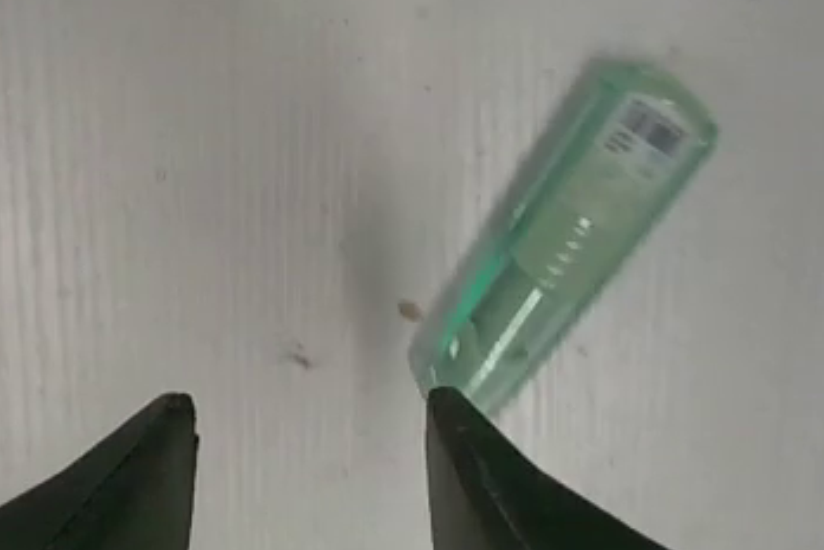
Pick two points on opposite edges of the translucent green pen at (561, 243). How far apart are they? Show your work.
Actual span ≈ 2.8 cm
Opposite edges: (505, 200), (607, 278)
Span in pixels = sqrt((607 - 505)^2 + (278 - 200)^2) = 128 px
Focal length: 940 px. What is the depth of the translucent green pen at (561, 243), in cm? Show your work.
Depth = focal length * actual span / span in pixels = 940 * 2.8 / 128 = 20.6 cm
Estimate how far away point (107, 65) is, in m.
0.199
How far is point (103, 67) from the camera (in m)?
0.199
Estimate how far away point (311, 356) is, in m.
0.214
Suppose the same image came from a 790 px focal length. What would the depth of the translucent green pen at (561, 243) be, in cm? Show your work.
Depth = focal length * actual span / span in pixels = 790 * 2.8 / 128 = 17.3 cm
